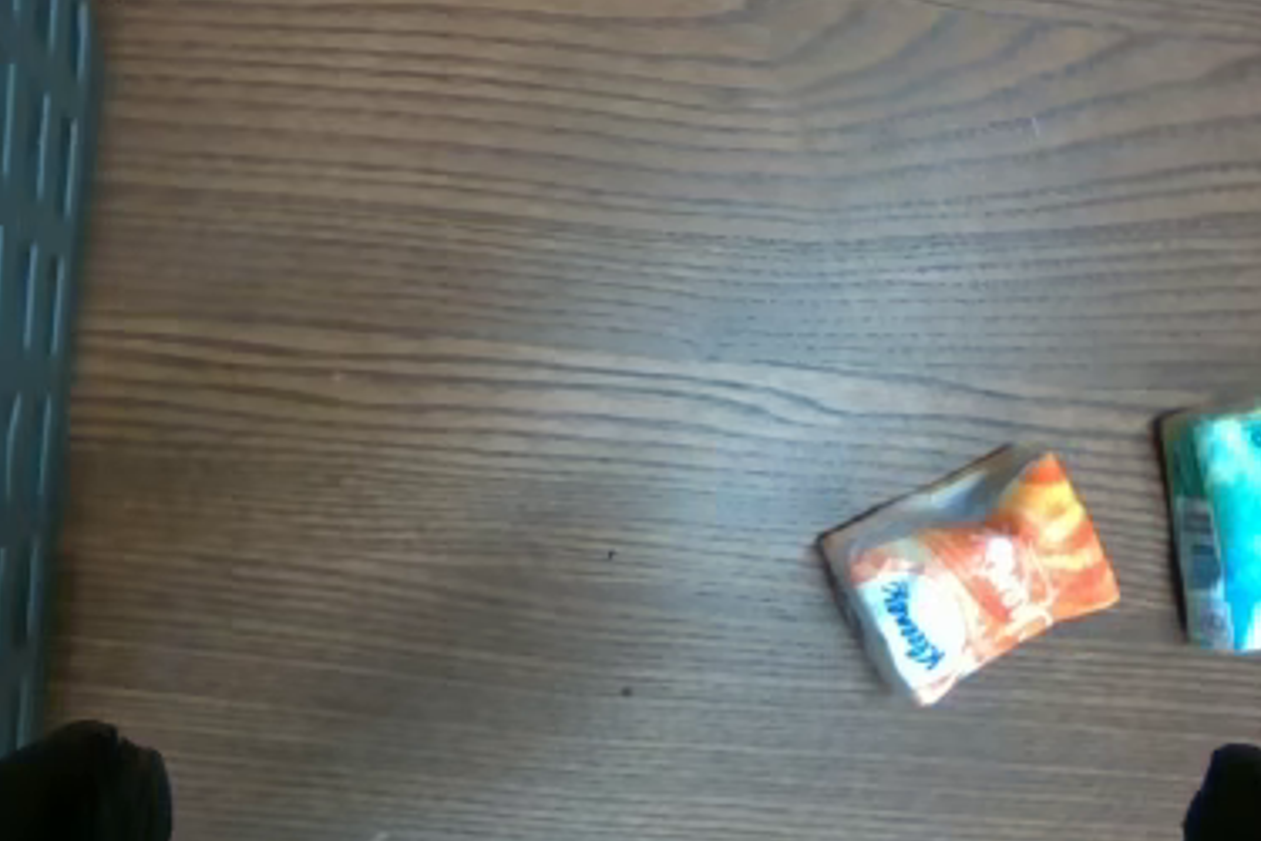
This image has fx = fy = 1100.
Query: To centre the small orange packet near x=973, y=563, which direction would be productive to pan, right or left?
Result: right
Query: Suppose the picture is rotated 270 degrees counterclockwise. Is the small orange packet near x=973, y=563 then in the bottom or top half?
Result: bottom
